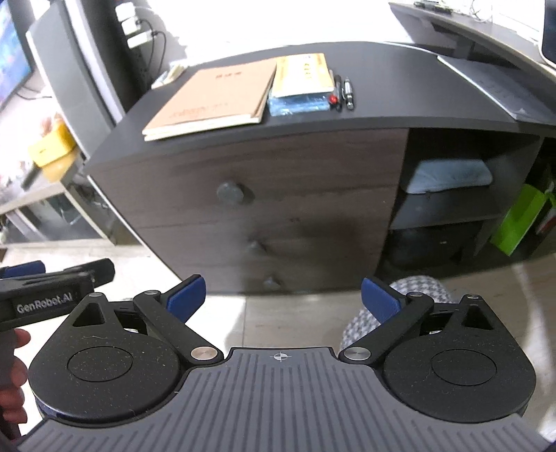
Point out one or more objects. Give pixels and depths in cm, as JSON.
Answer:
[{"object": "top knob", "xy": [230, 193], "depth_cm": 41.7}, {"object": "yellow booklet", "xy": [302, 75], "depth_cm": 34.3}, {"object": "brown notebooks", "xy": [212, 99], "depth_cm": 37.2}, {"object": "blue packet", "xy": [299, 104], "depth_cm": 33.1}]

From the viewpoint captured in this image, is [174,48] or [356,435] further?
[174,48]

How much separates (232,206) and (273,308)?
45.4 cm

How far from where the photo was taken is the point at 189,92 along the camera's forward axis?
42.0cm

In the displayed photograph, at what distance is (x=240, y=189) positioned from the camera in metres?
0.413

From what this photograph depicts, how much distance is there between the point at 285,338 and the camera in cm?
73.6

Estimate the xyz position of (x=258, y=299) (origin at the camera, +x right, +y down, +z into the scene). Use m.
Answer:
(-0.083, 0.242, 0.825)

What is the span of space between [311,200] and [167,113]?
29.0cm

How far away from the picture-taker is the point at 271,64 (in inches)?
17.55

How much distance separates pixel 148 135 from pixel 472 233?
2.482 feet

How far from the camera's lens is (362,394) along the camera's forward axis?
0.146 ft

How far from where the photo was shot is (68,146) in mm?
700

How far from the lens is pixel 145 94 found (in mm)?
578

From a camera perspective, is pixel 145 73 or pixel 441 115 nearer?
pixel 441 115

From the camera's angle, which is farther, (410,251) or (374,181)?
(410,251)

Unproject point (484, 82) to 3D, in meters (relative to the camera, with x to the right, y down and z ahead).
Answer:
(0.408, -0.289, 0.347)

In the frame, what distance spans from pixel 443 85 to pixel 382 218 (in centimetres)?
29.0

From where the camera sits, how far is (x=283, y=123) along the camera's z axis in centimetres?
32.7
